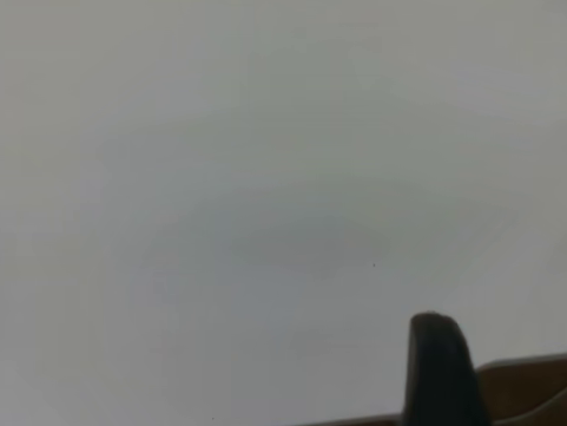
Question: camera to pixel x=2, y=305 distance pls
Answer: around 50 centimeters

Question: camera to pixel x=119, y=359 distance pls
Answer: around 48 centimeters

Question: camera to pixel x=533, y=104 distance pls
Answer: around 53 centimeters

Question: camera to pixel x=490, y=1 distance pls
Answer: around 57 centimeters

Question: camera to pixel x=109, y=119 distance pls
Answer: around 56 centimeters

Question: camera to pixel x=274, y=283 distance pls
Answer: around 49 centimeters

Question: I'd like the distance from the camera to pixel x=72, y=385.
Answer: around 48 centimeters

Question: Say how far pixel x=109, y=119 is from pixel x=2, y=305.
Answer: around 15 centimeters

